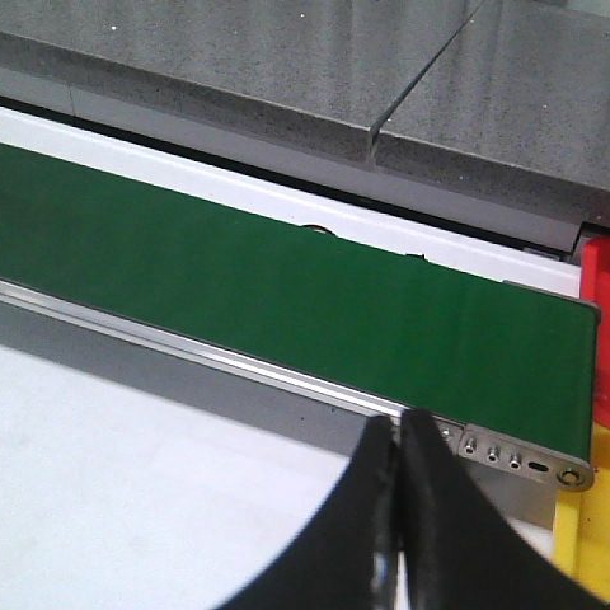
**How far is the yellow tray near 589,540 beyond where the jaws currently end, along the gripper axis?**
About 22.9 cm.

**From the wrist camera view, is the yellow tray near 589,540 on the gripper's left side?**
No.

